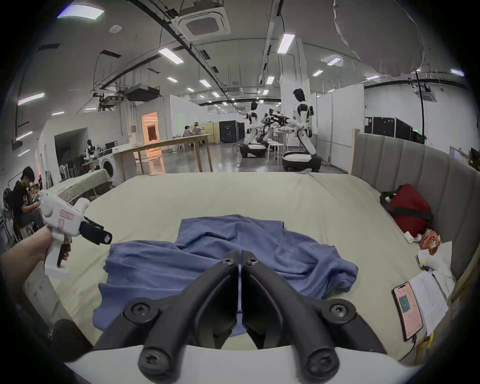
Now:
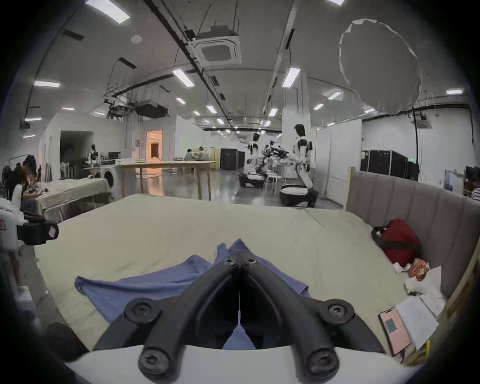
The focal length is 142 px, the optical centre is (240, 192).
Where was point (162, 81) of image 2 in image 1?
[149, 63]
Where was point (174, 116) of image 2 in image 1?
[167, 96]
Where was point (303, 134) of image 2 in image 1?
[303, 99]
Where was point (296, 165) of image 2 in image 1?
[297, 131]
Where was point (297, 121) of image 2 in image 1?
[295, 87]
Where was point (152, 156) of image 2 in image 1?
[150, 139]
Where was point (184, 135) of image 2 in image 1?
[180, 113]
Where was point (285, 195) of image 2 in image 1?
[288, 163]
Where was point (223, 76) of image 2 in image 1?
[213, 48]
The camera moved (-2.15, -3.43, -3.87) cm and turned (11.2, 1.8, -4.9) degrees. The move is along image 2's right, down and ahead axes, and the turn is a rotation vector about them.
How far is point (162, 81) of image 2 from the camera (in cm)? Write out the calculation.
Same point in image 1: (149, 63)
Lens distortion: too large to triangulate
Depth by eye: about 511.3 cm
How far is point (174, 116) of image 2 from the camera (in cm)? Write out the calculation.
Same point in image 1: (167, 96)
Lens distortion: too large to triangulate
Depth by eye: about 598.9 cm
